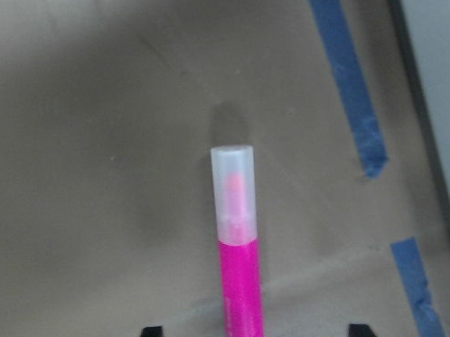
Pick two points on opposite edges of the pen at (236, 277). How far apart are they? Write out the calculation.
True size ≈ 1.5 cm
Edge pixels: (222, 278), (259, 276)
Apparent size = sqrt((259 - 222)^2 + (278 - 276)^2) = 37 px
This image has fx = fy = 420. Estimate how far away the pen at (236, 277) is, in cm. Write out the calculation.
Depth = focal length * true size / apparent size = 420 * 1.5 / 37 = 17.0 cm
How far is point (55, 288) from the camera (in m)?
0.183
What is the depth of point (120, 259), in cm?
17.9
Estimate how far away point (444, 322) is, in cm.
18.4
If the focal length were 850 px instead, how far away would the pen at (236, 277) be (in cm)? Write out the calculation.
Depth = focal length * true size / apparent size = 850 * 1.5 / 37 = 34.5 cm
